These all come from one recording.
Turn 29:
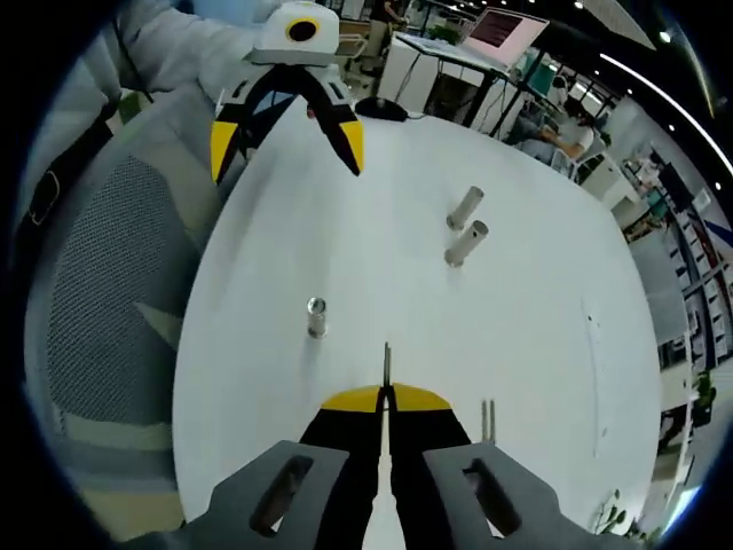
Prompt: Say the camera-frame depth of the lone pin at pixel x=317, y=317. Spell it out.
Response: seventeen centimetres

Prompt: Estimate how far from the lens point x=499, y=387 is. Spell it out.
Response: twenty-two centimetres

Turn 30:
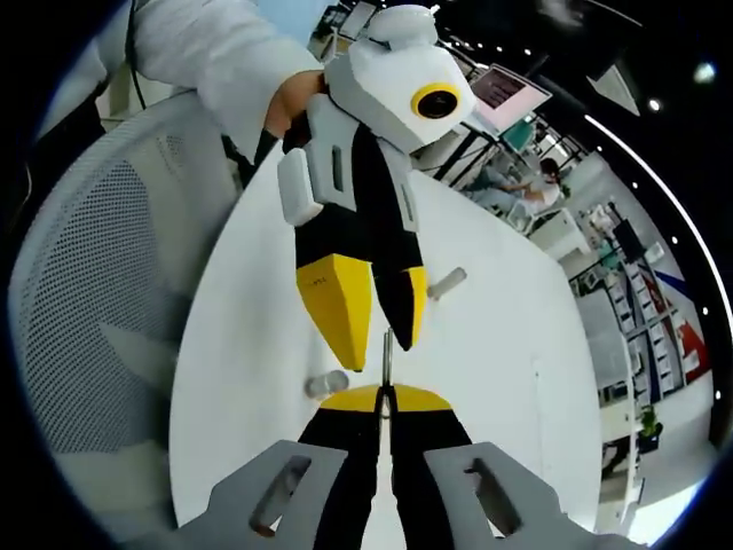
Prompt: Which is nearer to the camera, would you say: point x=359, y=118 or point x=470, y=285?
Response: point x=359, y=118

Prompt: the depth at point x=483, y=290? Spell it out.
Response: forty-three centimetres

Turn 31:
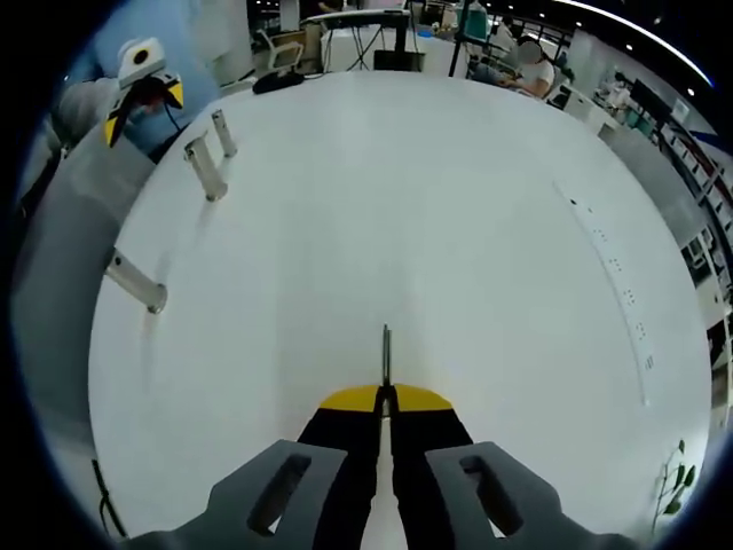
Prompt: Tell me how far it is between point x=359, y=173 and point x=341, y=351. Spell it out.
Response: sixteen centimetres

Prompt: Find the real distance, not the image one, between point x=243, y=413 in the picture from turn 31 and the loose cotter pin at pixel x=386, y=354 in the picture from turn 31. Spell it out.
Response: ten centimetres

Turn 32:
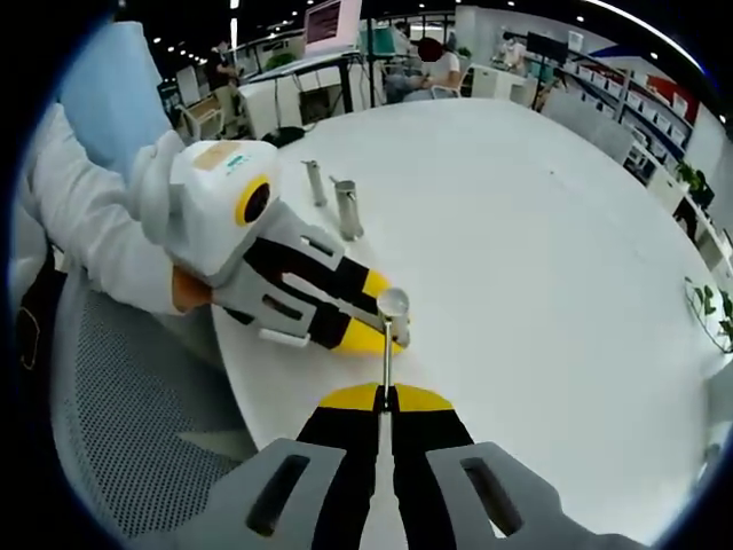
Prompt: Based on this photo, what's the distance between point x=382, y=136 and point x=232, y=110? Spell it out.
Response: three hundred twenty-two centimetres

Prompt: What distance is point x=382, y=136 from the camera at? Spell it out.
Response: forty-two centimetres

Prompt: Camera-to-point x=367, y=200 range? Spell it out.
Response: thirty centimetres

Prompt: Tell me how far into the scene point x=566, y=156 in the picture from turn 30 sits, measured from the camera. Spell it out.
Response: three hundred eighty centimetres

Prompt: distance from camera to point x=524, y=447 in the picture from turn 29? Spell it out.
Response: twenty centimetres

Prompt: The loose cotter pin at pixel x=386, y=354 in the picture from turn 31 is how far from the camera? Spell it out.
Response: thirteen centimetres

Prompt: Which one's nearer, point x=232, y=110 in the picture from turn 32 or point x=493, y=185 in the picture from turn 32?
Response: point x=493, y=185 in the picture from turn 32

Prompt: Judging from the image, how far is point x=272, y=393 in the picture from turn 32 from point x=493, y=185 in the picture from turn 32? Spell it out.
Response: thirty-eight centimetres

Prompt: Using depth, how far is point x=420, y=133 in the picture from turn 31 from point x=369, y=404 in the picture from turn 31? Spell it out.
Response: twenty-nine centimetres

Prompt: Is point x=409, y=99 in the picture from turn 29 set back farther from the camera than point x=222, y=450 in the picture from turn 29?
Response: yes

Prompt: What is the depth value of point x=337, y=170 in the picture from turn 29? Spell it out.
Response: thirty-one centimetres

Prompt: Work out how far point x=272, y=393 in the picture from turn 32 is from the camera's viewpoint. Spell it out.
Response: seventeen centimetres

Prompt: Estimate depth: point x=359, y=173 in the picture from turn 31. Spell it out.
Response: twenty-one centimetres

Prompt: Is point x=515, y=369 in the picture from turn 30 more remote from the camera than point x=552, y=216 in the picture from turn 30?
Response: no

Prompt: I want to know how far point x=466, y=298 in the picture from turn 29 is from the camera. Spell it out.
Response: twenty-seven centimetres

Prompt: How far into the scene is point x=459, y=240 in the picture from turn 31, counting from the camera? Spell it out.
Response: eighteen centimetres

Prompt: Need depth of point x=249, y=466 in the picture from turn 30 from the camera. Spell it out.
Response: four centimetres

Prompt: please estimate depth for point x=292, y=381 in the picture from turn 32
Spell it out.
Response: seventeen centimetres

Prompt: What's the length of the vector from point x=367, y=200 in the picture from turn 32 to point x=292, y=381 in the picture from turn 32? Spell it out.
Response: twenty-three centimetres

